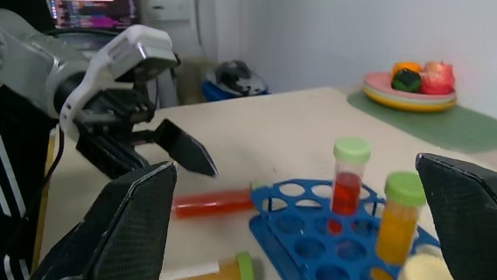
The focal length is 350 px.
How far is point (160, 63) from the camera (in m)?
0.281
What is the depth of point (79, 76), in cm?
31.6
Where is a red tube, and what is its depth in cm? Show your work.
Pixel: (213, 202)
Opposite edges: (211, 192), (214, 215)
Size in pixels = √((214 - 211)² + (215 - 192)²) = 23 px
Real size ≈ 2.7 cm
Distance from the camera = focal length × real size / size in pixels = 350 × 2.7 / 23 = 41.1 cm
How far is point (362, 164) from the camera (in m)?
0.318
